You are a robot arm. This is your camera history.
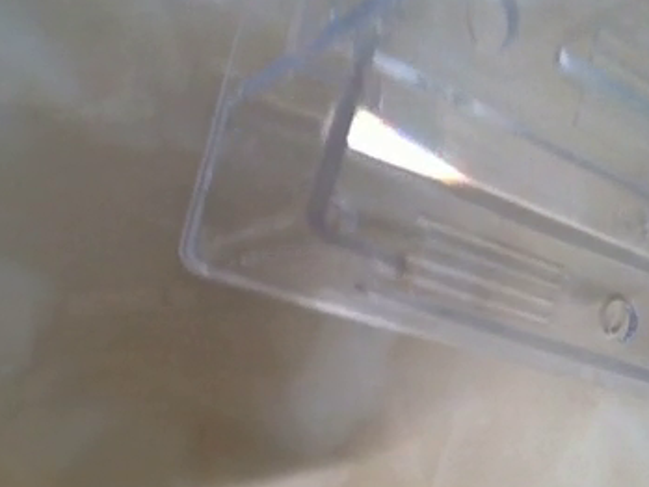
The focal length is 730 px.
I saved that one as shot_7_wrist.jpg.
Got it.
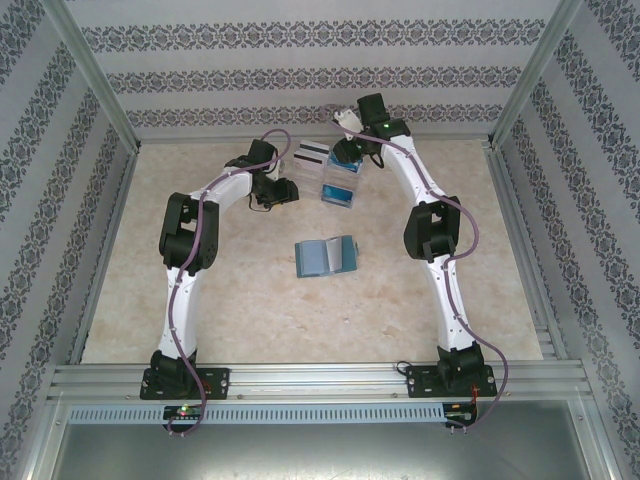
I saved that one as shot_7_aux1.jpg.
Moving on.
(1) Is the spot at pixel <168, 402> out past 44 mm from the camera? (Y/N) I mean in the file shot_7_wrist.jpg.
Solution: Y
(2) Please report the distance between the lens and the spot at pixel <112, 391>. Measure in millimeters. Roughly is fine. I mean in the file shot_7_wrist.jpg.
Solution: 89
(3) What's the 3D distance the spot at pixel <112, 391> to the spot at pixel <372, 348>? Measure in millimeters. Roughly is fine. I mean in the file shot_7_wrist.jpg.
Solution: 39
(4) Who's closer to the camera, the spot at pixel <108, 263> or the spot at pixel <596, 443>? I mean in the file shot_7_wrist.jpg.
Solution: spot at pixel <108, 263>
